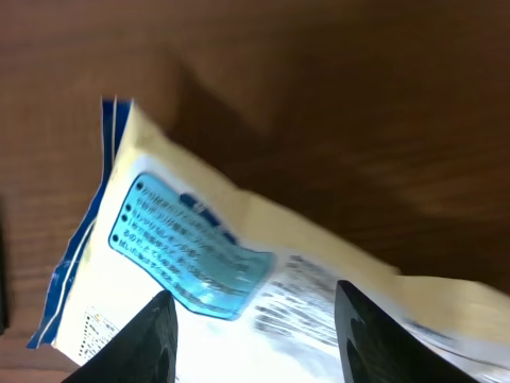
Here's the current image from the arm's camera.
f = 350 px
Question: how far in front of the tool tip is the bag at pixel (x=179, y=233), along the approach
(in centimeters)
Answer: Roughly 3.6 cm.

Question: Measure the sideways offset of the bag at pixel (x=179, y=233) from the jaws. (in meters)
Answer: Left: 0.024 m.

